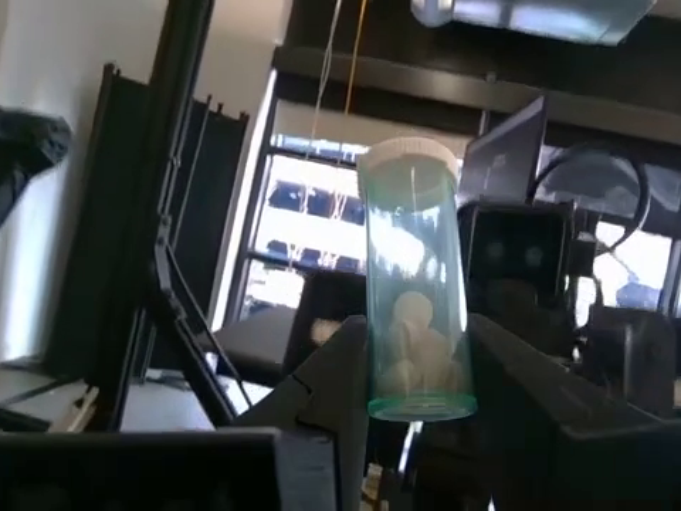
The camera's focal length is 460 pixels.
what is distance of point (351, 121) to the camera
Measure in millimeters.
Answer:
~3521 mm
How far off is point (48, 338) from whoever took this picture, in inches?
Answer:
~114.8 in
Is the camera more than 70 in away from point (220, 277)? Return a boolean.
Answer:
True
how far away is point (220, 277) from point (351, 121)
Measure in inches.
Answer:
~59.6 in
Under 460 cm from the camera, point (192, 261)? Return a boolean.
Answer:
True
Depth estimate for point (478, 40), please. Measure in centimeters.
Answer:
~332.9 cm
